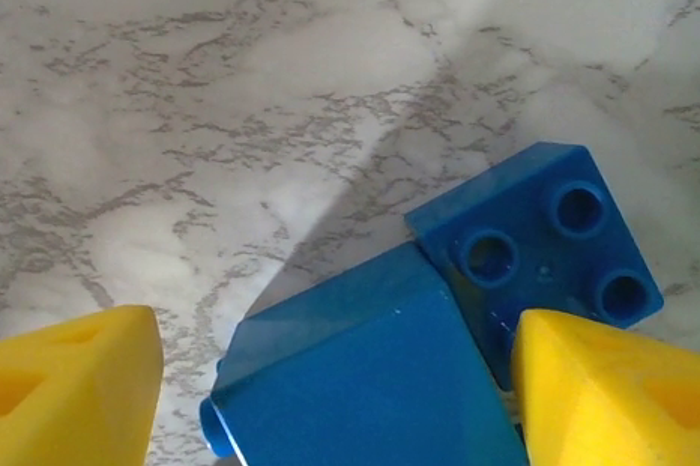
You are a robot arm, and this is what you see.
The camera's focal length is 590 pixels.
How far is the blue brick at (356,405) displaced sideways from the gripper fingers? In mm, please.

right: 3 mm

how far is the blue brick at (356,405) off the gripper line vertically in the hand cam
In mm, please.

down: 1 mm

Please report the distance between the lens and the blue brick at (356,405). In mm, please.

85 mm

